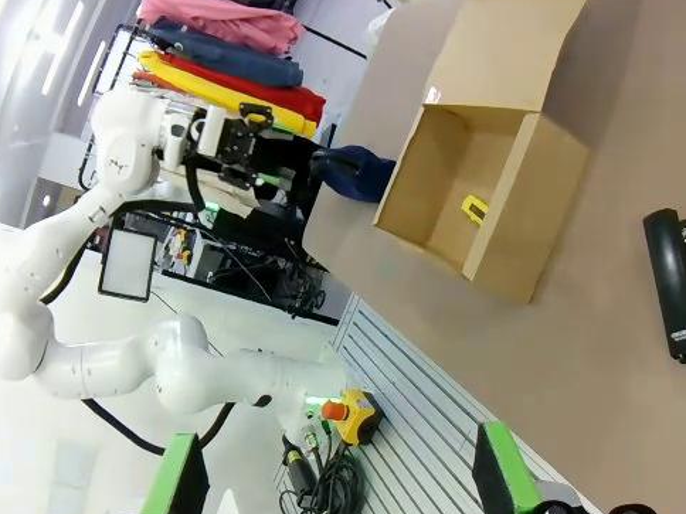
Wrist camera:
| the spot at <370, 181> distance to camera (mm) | 852 |
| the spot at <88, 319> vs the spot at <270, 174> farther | spot at <270, 174> |
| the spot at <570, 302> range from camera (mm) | 472 |
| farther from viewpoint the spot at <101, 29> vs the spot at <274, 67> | spot at <101, 29> |
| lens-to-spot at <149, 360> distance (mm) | 906 |
